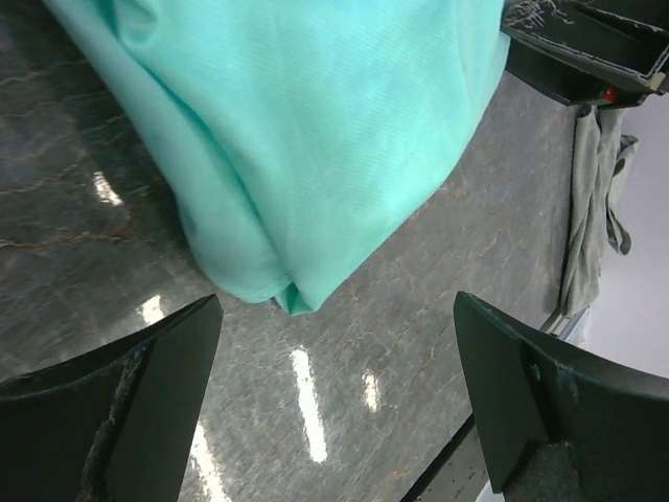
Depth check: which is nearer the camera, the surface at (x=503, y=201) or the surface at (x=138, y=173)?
The surface at (x=138, y=173)

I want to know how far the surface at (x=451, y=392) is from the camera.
376 mm

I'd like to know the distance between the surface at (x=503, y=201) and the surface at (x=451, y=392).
183 mm

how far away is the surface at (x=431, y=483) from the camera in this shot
384 mm

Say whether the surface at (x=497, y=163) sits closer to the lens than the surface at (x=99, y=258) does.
Nope

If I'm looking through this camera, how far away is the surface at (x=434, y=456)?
378 mm

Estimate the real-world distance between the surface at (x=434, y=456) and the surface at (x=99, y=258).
347 mm

